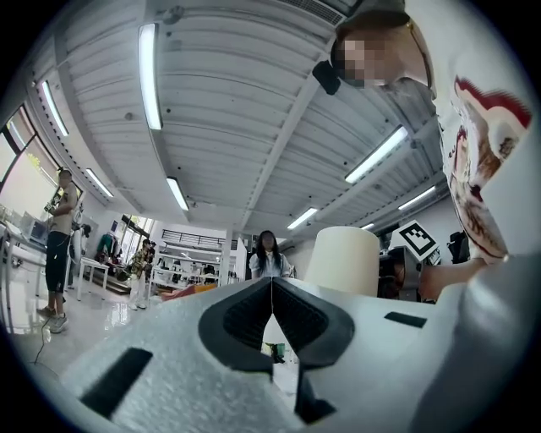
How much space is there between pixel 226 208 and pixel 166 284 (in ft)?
9.33

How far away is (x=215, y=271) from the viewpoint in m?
4.23

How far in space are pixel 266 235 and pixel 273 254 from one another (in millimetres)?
251

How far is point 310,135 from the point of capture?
1715 mm

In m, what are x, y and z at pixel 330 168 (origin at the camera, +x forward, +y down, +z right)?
(2.298, -0.935, 1.190)

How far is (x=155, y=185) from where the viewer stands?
2.52 meters

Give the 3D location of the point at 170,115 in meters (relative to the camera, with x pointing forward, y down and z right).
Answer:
(1.258, -1.453, -1.447)

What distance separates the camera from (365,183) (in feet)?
8.02

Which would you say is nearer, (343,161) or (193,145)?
(193,145)

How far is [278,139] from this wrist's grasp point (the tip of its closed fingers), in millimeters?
2012

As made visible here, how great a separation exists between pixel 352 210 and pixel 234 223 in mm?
4126

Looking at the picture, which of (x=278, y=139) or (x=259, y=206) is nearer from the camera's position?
(x=278, y=139)

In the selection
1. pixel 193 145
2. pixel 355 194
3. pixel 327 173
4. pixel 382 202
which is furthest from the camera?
pixel 382 202

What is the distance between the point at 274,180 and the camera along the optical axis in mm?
2635

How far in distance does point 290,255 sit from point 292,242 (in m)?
0.82

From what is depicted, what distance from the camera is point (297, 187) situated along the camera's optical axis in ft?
9.26

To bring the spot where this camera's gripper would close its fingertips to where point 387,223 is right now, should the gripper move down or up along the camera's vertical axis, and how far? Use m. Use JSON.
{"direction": "down", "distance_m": 0.296}

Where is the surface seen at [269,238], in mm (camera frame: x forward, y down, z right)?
(1543, 282, -18)

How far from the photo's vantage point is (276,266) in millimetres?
1415

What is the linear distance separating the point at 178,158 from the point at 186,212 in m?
2.20

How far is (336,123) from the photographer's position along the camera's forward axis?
1.49 m

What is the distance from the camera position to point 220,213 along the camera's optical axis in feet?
12.87

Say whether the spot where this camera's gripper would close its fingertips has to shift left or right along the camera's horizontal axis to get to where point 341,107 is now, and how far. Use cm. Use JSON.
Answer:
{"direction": "right", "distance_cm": 94.0}

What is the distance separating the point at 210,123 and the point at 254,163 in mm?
1006

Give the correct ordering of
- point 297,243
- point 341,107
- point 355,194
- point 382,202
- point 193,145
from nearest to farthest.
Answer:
point 341,107, point 193,145, point 355,194, point 382,202, point 297,243

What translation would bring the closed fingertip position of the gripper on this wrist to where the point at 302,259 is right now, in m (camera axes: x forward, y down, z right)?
(5.666, 2.004, 1.485)

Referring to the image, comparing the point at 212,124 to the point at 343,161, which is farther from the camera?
the point at 343,161
